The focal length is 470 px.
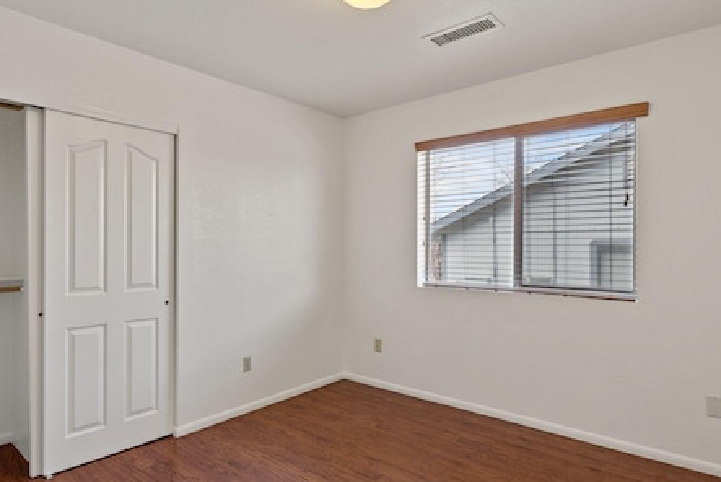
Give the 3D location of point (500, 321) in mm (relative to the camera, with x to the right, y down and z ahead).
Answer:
(1023, 603, 3540)

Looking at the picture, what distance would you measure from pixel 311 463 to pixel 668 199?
2625mm

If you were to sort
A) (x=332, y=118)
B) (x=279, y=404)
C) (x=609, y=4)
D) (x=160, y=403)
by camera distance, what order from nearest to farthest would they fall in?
(x=609, y=4) < (x=160, y=403) < (x=279, y=404) < (x=332, y=118)

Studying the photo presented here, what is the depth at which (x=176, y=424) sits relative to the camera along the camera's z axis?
3.05 meters

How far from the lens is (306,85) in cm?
358

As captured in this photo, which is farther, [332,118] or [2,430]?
[332,118]

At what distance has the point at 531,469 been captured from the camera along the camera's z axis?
8.98 feet

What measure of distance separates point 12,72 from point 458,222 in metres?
3.08

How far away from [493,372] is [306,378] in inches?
62.4

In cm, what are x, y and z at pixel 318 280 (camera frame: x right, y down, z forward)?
(-40, 37, 422)

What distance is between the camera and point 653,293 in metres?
2.96

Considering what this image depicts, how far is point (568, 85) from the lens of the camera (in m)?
3.29

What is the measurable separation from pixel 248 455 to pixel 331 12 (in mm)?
2593

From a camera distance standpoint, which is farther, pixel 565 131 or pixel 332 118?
pixel 332 118

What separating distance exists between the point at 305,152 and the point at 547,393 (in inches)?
105

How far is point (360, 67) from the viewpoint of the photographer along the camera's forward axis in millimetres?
3242

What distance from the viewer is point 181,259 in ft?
10.2

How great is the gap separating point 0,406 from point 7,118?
1.86m

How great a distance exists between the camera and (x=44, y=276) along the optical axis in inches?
96.2

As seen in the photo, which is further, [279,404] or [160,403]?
[279,404]

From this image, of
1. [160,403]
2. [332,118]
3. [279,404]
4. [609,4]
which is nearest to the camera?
[609,4]

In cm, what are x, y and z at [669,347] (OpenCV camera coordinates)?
(181, 64, 289)

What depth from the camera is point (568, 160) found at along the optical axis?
3.32m
